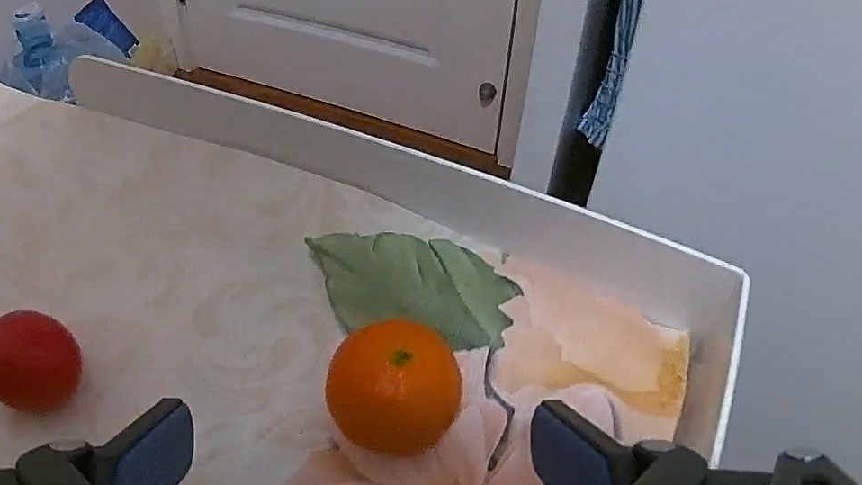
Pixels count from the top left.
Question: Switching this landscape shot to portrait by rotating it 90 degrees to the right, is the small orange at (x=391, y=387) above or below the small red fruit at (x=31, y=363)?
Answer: Below

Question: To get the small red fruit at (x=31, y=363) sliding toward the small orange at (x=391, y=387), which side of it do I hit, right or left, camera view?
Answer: Left

